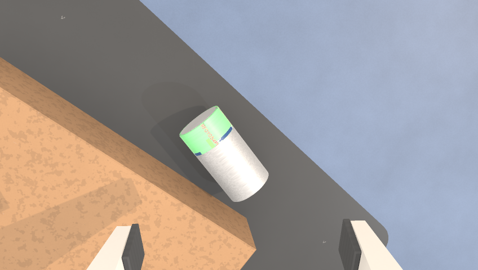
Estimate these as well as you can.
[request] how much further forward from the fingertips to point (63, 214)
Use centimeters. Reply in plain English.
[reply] About 7.3 cm along the axis.
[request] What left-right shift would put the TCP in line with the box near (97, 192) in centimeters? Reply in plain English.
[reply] Looks like 8.5 cm to the left.
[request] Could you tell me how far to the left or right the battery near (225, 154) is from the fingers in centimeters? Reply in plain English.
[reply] Looks like 0.9 cm to the left.
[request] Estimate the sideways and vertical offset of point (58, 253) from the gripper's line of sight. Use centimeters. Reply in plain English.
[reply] Shift 11.1 cm to the left and 7.9 cm down.
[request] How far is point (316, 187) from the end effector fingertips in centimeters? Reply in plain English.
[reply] approx 17.1 cm
